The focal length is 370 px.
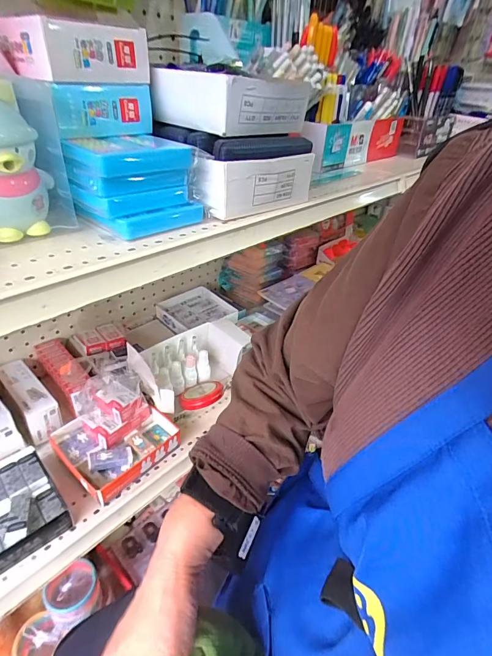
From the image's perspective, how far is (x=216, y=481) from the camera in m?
0.305

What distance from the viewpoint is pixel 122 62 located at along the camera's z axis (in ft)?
1.253

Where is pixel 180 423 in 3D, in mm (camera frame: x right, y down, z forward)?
(-103, 150, 582)

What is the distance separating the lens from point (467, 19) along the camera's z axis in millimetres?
959

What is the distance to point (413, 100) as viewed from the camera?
804 mm

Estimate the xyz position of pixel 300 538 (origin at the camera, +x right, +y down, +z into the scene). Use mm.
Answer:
(45, 173, 307)

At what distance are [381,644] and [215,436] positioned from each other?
0.195 meters

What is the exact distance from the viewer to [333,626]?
0.241 meters

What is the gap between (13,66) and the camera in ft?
1.269

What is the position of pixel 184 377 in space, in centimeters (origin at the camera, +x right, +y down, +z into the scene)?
(-10.5, 8.4, 63.3)

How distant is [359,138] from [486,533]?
0.717 metres

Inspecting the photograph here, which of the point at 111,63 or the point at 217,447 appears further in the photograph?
the point at 111,63

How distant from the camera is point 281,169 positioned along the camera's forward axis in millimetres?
431

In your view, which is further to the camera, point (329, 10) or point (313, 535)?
point (329, 10)

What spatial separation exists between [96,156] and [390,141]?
0.707m

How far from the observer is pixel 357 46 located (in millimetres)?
726

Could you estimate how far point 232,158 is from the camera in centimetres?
38.4

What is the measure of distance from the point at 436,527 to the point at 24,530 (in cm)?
42.8

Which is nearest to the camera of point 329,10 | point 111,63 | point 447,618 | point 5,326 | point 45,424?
point 447,618

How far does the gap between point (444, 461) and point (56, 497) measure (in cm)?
45.0

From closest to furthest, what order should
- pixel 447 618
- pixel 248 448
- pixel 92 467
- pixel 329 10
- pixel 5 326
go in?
pixel 447 618
pixel 5 326
pixel 248 448
pixel 92 467
pixel 329 10

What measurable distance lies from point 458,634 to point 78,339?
0.619m

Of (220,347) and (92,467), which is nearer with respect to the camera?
(92,467)
